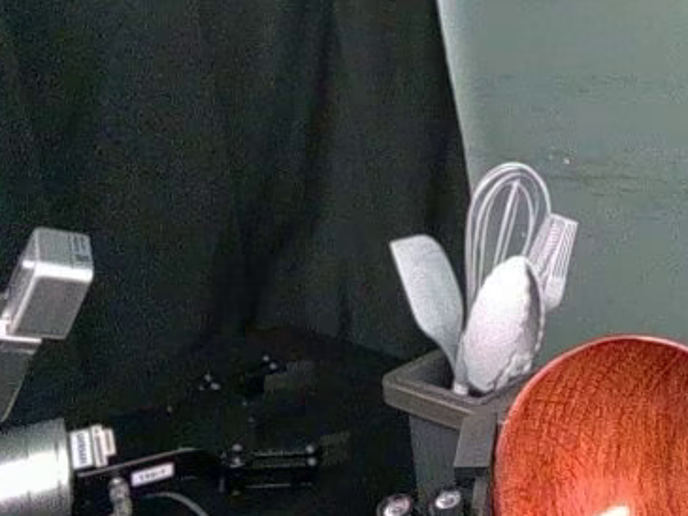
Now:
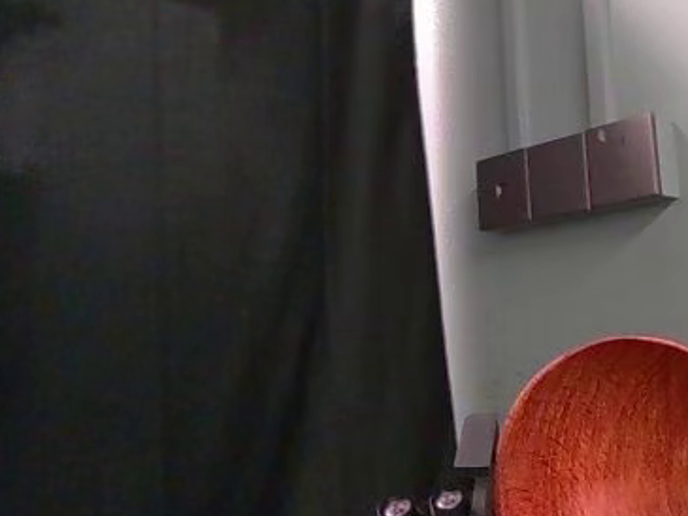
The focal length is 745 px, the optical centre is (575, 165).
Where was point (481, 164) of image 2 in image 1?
out of view
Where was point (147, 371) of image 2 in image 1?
[200, 72]
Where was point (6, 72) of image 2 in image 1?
out of view
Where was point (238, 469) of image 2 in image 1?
[283, 152]
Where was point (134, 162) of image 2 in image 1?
out of view
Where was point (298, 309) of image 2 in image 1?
[315, 21]
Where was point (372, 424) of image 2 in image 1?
[387, 117]
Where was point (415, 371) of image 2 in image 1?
[421, 74]
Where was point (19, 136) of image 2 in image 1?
out of view
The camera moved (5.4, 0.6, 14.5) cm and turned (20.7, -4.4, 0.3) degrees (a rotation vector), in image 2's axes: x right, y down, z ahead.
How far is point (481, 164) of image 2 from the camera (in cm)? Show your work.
In image 1: out of view, so can't triangulate
Depth by eye ≈ 90.5 cm
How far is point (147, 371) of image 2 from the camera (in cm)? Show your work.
In image 1: (200, 72)
Lens distortion: small
Corrected for the turn = (200, 72) rotated by (-20.7, 4.4, -0.3) degrees = (263, 345)
Parallax in x = 263 - 147 = 116 px
Pixels from centre = 263 - 575 = -312 px
Depth = (focal length × move right - pixels from centre × move ahead) / parallax = (745 × 5.4 - (-312) × 14.5) / 116 = (4023 - (-4524)) / 116 = 8547 / 116 = 73.7 cm
